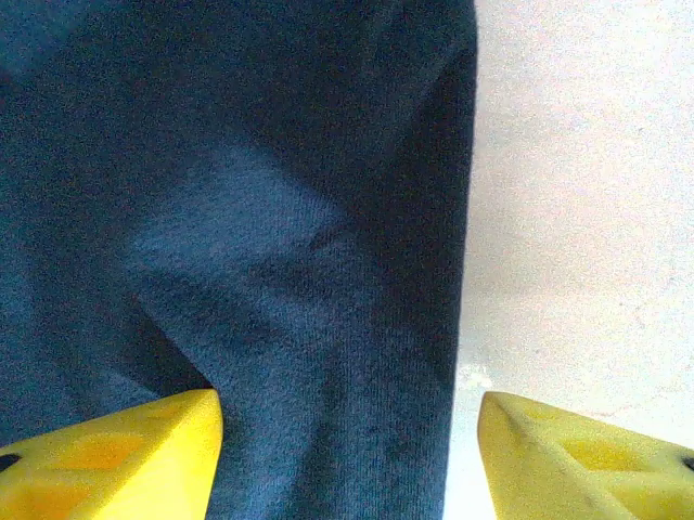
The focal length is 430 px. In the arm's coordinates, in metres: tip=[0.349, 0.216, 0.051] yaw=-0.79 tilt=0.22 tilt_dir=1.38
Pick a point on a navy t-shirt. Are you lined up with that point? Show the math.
Navy t-shirt: pixel (251, 239)
Where the gripper would land: (357, 381)
Error right in the image ≈ -0.026 m
Error up in the image ≈ 0.035 m
Image right, in the arm's axes = (cos(yaw), sin(yaw)) = (cos(-0.79), sin(-0.79)) = (0.704, -0.710)
Image up, in the arm's axes = (-sin(yaw), cos(yaw)) = (0.710, 0.704)
Move = error right × image right + error up × image up = -0.026 × (0.704, -0.710) + 0.035 × (0.710, 0.704) = (0.007, 0.043) m
New position = tip + move = (0.349, 0.216) + (0.007, 0.043) = (0.356, 0.259) m
Length of the move = √(0.007² + 0.043²) = 0.044 m
Lined up (within 0.02 m)? 0.044 ≥ 0.02, so no
